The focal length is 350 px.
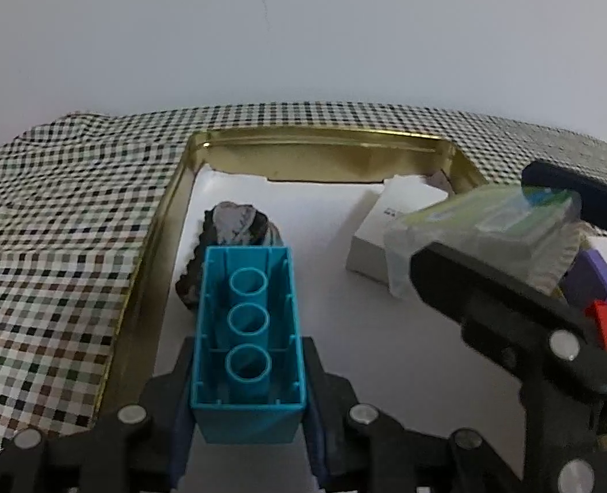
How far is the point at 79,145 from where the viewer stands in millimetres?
299

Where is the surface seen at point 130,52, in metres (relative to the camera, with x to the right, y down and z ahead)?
(-0.199, -0.240, 0.343)

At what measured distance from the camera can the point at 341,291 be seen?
18.6cm

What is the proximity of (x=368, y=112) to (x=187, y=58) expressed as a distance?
0.743 feet

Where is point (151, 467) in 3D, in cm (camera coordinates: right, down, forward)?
(-3.1, 4.8, 6.0)

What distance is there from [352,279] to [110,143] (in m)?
0.273

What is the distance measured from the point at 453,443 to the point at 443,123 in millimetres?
408

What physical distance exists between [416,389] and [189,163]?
0.191 m

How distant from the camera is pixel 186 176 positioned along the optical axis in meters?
0.217

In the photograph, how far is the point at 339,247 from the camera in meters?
0.209

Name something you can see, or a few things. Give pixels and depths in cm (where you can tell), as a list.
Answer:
- white-lined gold tin (166, 211): 17.7 cm
- turquoise toy brick (247, 325)
- white carton (389, 223)

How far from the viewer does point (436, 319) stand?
178 millimetres

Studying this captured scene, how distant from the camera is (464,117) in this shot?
0.428 meters

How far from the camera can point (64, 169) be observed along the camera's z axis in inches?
11.26

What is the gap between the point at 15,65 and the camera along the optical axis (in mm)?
304

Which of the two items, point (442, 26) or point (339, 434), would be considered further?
point (442, 26)

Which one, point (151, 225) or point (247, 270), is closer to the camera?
point (247, 270)

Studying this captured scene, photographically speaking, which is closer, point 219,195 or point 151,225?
point 151,225
